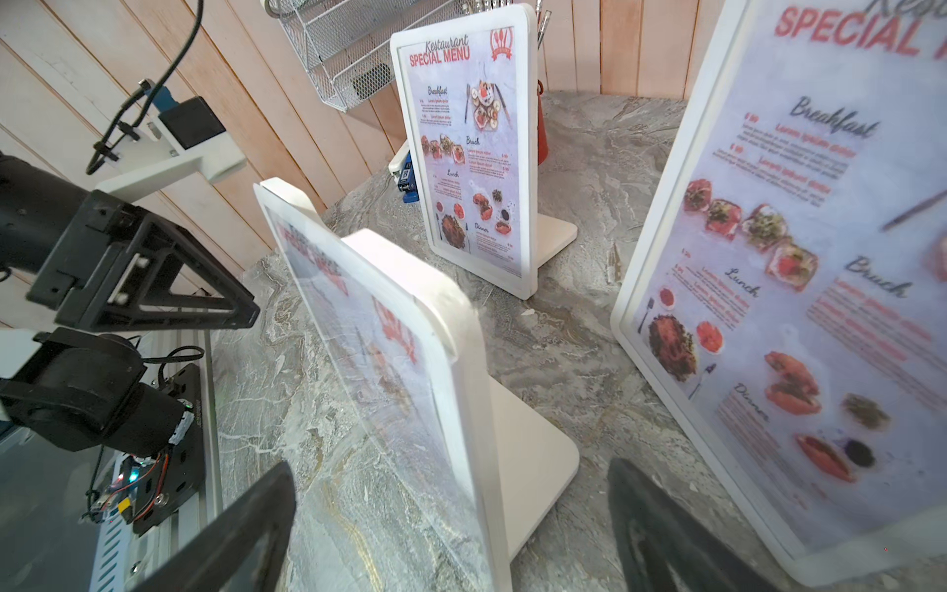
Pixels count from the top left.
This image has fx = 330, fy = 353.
For the fingertips to be even with the Dim Sum Inn menu at x=790, y=313, the arm must advance 0.063 metres.
To be in line with the Dim Sum Inn menu at x=790, y=313, the fingertips should slide 0.145 metres right.
Judging by the wrist camera, the tool tip reaches alignment with the Dim Sum Inn menu at x=790, y=313 by moving up.
